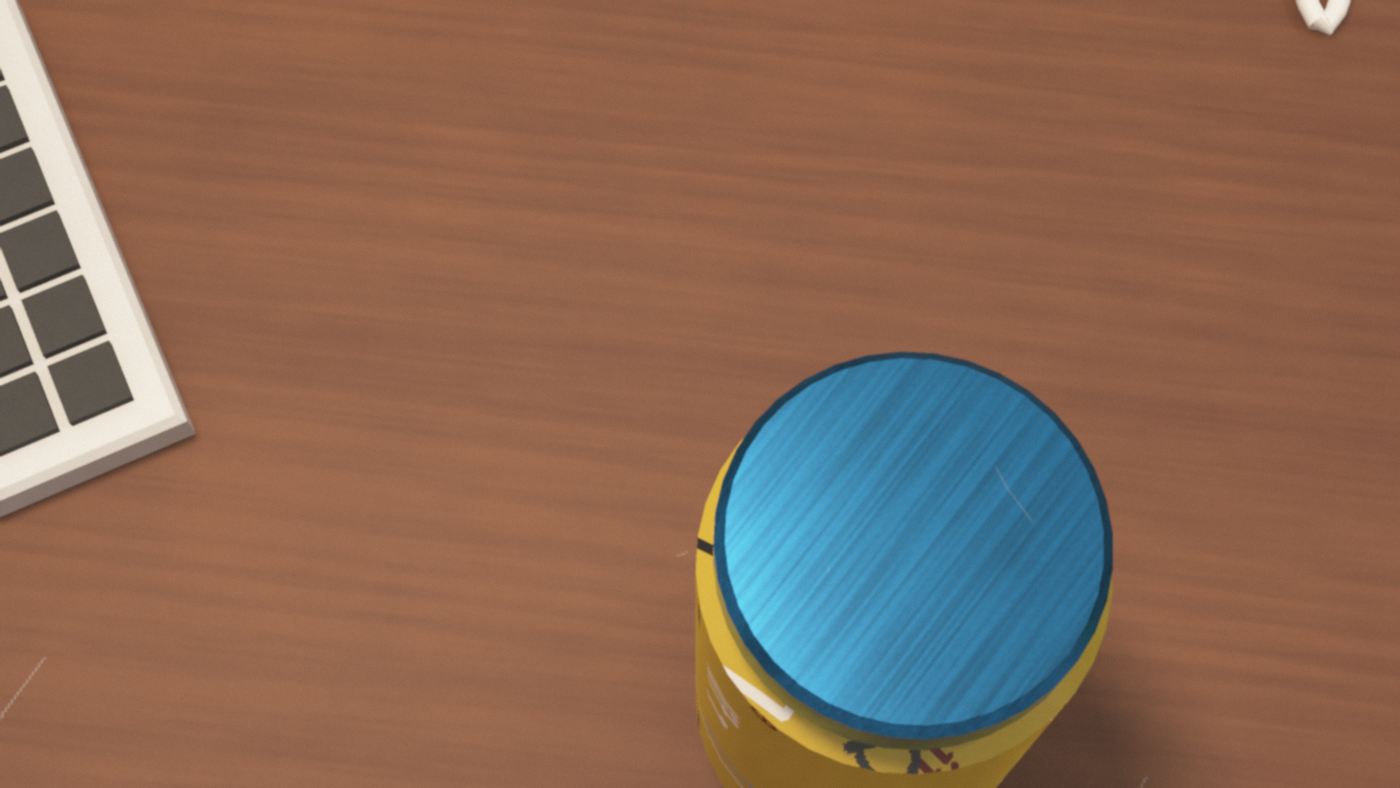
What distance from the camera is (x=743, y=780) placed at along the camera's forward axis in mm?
477

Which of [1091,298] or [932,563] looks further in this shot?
[1091,298]

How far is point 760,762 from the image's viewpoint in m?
0.440

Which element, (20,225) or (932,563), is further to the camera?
(20,225)

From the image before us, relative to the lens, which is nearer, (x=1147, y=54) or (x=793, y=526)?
(x=793, y=526)

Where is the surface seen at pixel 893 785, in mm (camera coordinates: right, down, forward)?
(35, 72, 407)

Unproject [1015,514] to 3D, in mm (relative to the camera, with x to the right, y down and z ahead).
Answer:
(55, 21, 388)

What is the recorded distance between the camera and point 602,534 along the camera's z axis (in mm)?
542

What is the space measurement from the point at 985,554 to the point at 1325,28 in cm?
26.0

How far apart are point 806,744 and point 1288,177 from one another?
0.252 metres

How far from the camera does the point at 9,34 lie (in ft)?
1.871

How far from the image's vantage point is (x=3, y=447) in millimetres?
532

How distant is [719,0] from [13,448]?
0.214m

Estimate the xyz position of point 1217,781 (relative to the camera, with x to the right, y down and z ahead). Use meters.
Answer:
(0.122, 0.091, 0.523)

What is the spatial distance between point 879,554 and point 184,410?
226 millimetres

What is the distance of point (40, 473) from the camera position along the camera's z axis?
533 mm

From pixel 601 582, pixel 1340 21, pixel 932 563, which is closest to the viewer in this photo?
pixel 932 563

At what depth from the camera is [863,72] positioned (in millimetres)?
583

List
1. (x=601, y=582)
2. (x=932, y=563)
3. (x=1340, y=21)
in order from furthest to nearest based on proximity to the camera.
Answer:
(x=1340, y=21) > (x=601, y=582) > (x=932, y=563)

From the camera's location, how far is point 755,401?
1.816ft

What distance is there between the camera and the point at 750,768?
17.98 inches

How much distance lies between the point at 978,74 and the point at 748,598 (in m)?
0.241

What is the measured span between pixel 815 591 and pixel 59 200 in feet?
0.861
